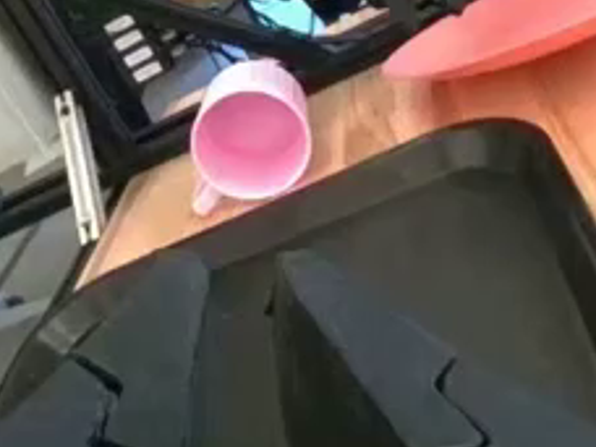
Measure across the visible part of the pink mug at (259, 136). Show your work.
True size ≈ 8.5 cm
Edges: (191, 139), (309, 134)
Size in pixels = √((309 - 191)² + (139 - 134)²) = 118 px
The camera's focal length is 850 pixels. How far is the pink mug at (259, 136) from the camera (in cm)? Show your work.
Depth = focal length × true size / size in pixels = 850 × 8.5 / 118 = 61.2 cm
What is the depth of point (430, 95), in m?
0.627
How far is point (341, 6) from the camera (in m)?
0.621
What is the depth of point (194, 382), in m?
0.073
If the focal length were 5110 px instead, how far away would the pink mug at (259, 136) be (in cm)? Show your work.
Depth = focal length × true size / size in pixels = 5110 × 8.5 / 118 = 368.1 cm
